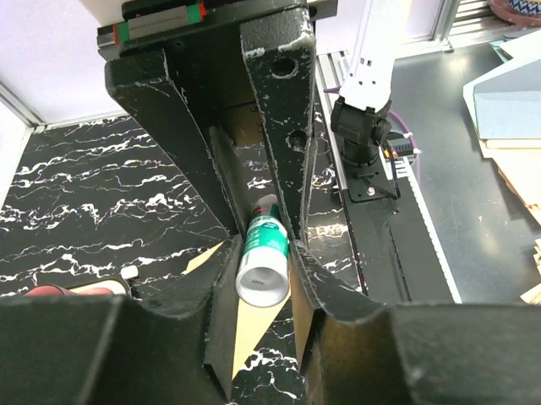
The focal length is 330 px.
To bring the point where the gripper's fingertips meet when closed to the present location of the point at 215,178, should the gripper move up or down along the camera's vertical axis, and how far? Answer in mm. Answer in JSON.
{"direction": "up", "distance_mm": 31}

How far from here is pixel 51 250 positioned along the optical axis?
0.62 metres

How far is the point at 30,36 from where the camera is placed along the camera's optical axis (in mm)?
676

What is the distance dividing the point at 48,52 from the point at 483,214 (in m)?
0.92

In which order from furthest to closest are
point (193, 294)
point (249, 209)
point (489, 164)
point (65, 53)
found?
point (65, 53) > point (489, 164) > point (249, 209) > point (193, 294)

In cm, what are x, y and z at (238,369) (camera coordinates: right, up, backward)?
(-4.7, -23.7, -47.1)

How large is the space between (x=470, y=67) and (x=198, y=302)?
82.1 cm

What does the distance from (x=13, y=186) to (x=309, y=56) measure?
85.9 cm

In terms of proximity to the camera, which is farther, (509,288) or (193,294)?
(509,288)

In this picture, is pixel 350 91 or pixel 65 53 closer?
pixel 350 91

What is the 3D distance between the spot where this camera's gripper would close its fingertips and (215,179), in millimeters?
39

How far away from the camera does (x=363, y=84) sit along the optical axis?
0.46 m

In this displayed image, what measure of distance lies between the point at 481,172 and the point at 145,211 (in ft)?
2.02

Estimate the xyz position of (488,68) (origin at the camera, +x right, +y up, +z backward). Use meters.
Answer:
(0.454, 0.288, -0.684)

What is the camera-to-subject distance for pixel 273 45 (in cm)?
9.4

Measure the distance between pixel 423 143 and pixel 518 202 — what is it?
0.598ft

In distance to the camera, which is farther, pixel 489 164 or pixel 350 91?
pixel 489 164

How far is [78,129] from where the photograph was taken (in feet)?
2.58

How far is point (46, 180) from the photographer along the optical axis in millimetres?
718

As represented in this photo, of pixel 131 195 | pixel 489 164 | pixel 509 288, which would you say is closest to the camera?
pixel 509 288

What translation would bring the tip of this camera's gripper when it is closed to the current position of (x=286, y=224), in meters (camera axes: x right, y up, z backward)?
(0.009, 0.010, -0.003)

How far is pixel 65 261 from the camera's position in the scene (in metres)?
0.60

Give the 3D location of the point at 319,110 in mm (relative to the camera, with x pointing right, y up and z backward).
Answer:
(100, 203, -698)

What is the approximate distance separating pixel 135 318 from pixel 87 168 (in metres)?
0.78

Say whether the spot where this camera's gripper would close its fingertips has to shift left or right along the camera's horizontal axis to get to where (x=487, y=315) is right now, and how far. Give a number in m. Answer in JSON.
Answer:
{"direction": "right", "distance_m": 0.024}

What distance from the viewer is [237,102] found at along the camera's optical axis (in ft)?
0.46

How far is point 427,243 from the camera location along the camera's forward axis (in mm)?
519
